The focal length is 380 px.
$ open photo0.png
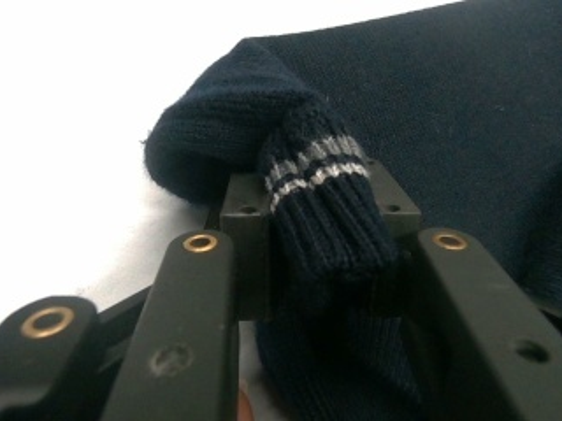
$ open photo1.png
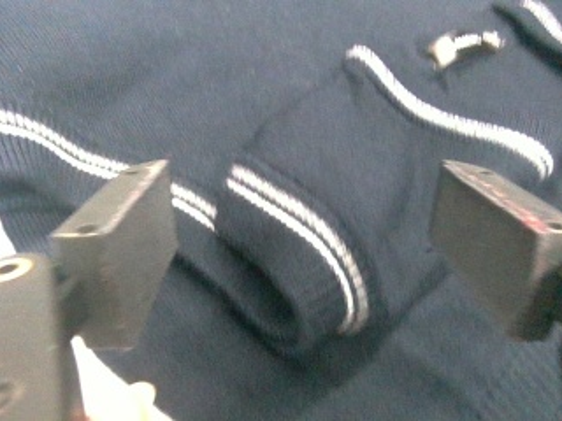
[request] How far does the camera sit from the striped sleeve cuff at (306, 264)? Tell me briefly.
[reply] It's 12.3 cm away.
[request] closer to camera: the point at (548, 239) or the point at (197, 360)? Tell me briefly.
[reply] The point at (548, 239) is the nearer one.
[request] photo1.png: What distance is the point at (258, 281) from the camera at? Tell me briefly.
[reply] It's 12.5 cm away.
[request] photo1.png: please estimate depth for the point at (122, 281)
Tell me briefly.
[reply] Its depth is about 7.6 cm.
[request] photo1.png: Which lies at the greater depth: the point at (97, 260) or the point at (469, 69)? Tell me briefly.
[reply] The point at (469, 69), by depth.
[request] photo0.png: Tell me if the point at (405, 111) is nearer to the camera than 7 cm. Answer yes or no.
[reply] No.
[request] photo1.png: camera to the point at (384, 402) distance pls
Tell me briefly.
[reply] It's roughly 11.8 cm from the lens.
